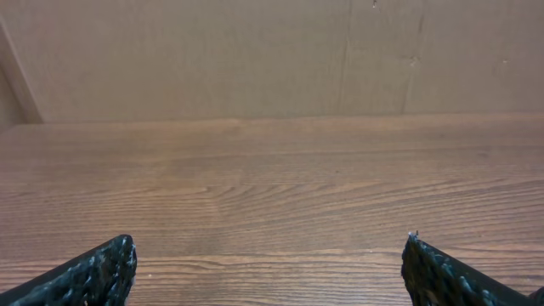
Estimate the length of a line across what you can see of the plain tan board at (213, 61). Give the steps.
Actual span ≈ 66.3 cm
Opposite edges: (19, 61), (341, 61)
Span in the image = 341 − 19 = 322 px
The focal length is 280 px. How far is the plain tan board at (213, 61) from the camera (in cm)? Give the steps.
Distance from the camera = focal length × actual span ÷ span in the image = 280 × 66.3 ÷ 322 = 57.7 cm
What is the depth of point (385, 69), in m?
0.581
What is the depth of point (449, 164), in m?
0.443
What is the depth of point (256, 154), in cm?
48.5
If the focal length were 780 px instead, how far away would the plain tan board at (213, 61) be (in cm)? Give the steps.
Distance from the camera = focal length × actual span ÷ span in the image = 780 × 66.3 ÷ 322 = 160.6 cm
